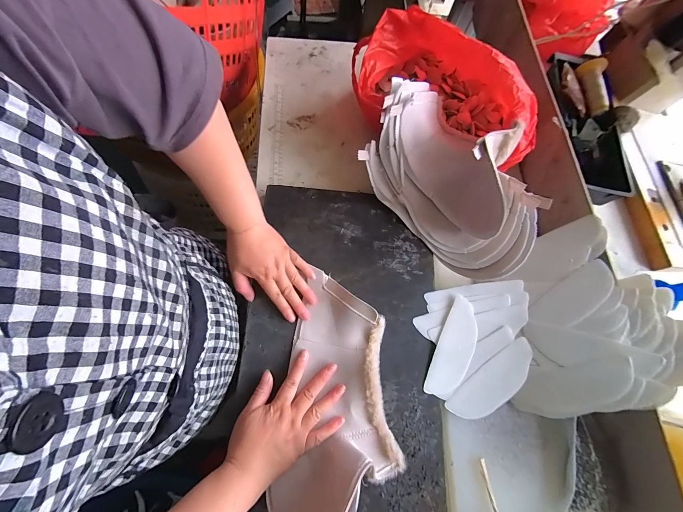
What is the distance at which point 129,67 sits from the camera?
0.23 meters

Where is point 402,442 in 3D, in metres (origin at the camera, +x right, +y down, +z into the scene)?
(0.085, 0.260, 0.407)

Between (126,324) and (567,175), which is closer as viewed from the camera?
(126,324)

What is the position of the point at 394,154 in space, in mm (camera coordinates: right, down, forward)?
(91, -172, 497)

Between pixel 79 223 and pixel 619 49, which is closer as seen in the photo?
pixel 79 223

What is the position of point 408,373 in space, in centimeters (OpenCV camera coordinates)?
(10.1, 17.7, 44.1)

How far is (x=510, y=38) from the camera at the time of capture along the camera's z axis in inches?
25.97

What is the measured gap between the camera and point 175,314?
10.18 inches

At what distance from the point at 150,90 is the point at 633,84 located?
912mm

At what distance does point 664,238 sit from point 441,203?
446 mm

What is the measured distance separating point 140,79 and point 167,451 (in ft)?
1.26

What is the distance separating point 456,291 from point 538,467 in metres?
0.27

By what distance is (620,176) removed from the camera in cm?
59.0

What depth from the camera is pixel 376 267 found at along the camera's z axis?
49.1 cm

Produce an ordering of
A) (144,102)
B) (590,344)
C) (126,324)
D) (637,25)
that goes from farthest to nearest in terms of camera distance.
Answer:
(637,25)
(590,344)
(144,102)
(126,324)

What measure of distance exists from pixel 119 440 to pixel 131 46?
0.30m

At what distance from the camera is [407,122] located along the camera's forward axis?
468 mm

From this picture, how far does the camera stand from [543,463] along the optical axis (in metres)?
0.41

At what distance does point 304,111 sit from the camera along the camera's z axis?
62.1cm

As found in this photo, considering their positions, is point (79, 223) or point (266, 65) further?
point (266, 65)

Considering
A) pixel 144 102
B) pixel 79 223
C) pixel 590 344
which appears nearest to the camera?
pixel 79 223

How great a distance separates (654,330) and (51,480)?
61.1cm

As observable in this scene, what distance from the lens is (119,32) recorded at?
0.21 m
